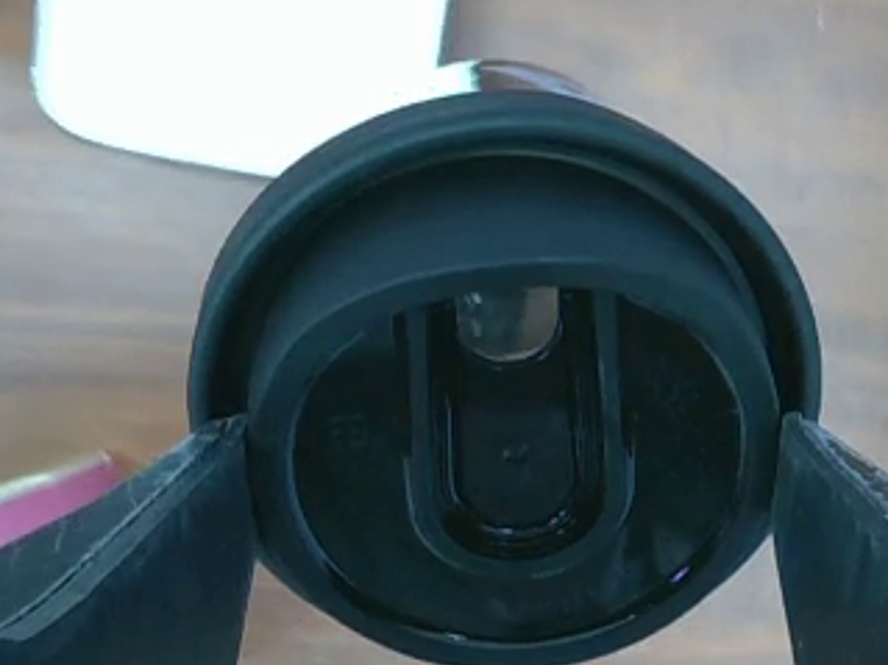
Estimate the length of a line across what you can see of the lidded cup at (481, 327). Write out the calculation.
Actual size ≈ 7.9 cm
Opposite edges: (372, 121), (645, 634)
Size in pixels = sqrt((645 - 372)^2 + (634 - 121)^2) = 581 px
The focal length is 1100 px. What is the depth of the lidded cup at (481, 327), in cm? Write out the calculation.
Depth = focal length * actual size / size in pixels = 1100 * 7.9 / 581 = 15.0 cm
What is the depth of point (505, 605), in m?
0.151
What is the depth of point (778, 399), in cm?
15.1
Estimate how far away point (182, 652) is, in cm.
10.2
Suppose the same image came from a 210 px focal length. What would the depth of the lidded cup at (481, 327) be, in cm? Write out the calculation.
Depth = focal length * actual size / size in pixels = 210 * 7.9 / 581 = 2.9 cm
